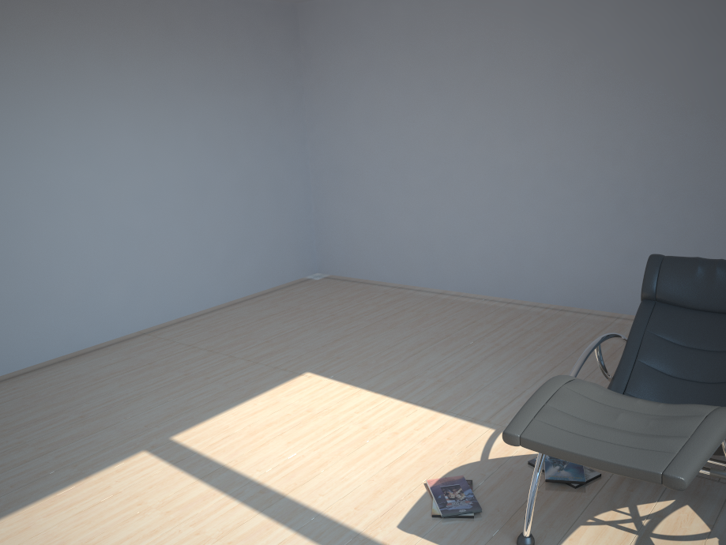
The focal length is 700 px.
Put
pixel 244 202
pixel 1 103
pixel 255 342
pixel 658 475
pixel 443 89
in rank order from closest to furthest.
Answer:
pixel 658 475, pixel 1 103, pixel 255 342, pixel 443 89, pixel 244 202

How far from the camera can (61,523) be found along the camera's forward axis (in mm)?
3342

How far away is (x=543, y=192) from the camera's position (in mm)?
6052

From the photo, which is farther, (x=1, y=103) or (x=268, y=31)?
(x=268, y=31)

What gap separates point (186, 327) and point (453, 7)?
3.72 metres

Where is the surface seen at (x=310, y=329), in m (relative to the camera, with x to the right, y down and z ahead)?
(-0.46, 0.49, 6.05)

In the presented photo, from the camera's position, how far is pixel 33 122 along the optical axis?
524 centimetres

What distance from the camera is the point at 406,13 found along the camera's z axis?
650 centimetres

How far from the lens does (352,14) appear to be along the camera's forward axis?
6.88 metres

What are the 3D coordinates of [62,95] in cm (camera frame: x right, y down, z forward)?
(-232, -136, 539)

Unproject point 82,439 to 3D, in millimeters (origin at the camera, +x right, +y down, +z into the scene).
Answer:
(-1682, 1002, 4208)

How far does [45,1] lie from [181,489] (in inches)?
150

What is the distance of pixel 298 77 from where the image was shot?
7.39 meters

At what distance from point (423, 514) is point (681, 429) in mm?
1297

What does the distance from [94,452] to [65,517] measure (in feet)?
2.19

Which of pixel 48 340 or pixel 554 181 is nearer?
pixel 48 340

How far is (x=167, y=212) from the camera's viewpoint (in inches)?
247

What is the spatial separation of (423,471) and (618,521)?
0.97 meters

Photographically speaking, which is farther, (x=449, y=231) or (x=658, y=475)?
(x=449, y=231)

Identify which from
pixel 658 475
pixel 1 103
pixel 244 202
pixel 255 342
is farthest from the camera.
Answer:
pixel 244 202

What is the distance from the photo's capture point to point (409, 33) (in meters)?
6.53

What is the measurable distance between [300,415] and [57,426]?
154cm

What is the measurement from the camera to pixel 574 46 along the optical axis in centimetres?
562
